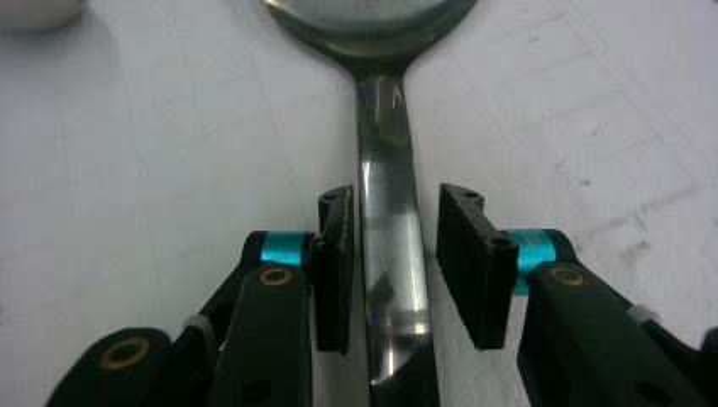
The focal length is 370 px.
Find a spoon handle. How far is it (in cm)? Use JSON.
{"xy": [402, 365], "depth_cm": 7.8}
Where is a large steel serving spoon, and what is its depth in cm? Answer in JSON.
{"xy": [373, 34], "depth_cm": 13.7}
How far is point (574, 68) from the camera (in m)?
0.13
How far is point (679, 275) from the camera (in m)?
0.10
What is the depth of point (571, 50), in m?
0.14
